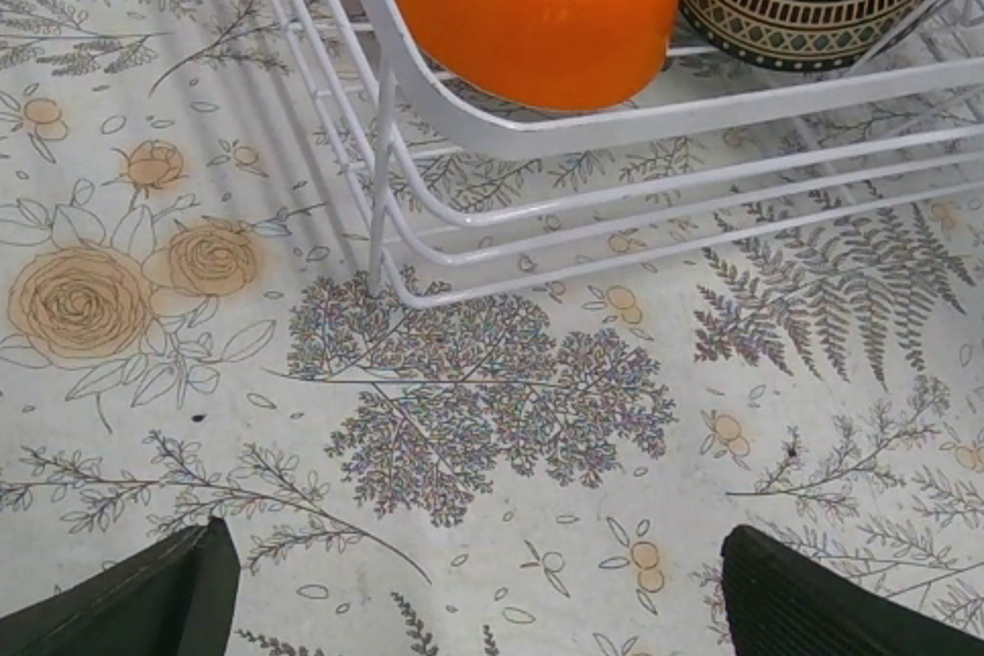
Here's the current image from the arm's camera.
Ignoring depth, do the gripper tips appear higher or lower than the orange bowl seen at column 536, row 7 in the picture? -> The gripper tips are lower in the picture.
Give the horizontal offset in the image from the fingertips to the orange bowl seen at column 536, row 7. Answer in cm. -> Relative to the jaws, the side-to-side position of the orange bowl seen at column 536, row 7 is 1.9 cm to the right.
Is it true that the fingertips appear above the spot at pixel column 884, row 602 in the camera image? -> Yes.
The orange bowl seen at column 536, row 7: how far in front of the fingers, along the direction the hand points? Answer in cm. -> The axial distance from the jaws to the orange bowl seen at column 536, row 7 is 20.4 cm.
